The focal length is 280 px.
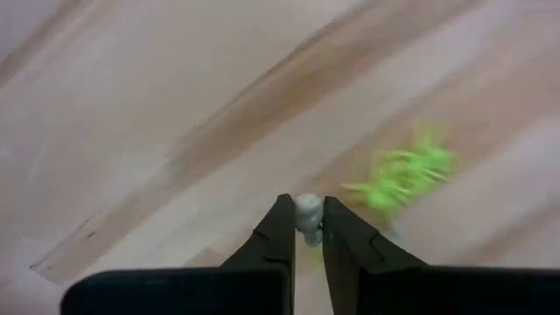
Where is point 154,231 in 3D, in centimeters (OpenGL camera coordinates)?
(-5.6, -3.1, -12.3)

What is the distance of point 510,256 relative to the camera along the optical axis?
5.77 inches

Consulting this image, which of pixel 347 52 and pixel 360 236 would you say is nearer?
pixel 360 236

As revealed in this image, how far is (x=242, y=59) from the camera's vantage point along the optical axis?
9.8 centimetres

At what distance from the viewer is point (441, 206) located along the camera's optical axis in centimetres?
13.0

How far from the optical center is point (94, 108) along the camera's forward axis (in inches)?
3.95

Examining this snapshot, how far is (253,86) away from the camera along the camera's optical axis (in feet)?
0.333

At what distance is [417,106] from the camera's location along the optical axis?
10.9cm

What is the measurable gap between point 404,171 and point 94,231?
0.136 meters

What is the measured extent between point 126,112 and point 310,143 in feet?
0.227

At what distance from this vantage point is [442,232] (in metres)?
0.136

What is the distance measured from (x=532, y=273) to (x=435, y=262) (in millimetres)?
124

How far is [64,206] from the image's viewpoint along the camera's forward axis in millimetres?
115

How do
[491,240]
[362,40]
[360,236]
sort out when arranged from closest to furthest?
1. [360,236]
2. [362,40]
3. [491,240]

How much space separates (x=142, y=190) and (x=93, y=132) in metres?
0.028

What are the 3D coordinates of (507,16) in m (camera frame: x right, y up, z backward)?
(0.079, 0.051, -0.099)

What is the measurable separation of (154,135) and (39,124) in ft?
0.131

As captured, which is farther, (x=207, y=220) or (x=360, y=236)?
(x=207, y=220)

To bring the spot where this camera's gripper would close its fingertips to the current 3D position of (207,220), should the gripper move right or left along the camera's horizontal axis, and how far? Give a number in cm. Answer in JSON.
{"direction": "left", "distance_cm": 4.2}

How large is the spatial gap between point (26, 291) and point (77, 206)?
57 millimetres

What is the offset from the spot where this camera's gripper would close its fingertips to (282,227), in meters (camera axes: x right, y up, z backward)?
(-0.010, 0.001, 0.032)

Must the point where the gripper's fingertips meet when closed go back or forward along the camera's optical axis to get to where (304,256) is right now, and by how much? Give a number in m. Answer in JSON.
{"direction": "forward", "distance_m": 0.026}

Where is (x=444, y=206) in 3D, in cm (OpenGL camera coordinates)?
(7.5, -2.1, -13.0)

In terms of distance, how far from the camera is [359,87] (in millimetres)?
105

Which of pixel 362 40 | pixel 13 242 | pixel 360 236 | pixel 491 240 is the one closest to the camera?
pixel 360 236

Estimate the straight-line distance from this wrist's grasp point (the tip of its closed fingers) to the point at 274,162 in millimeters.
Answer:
23
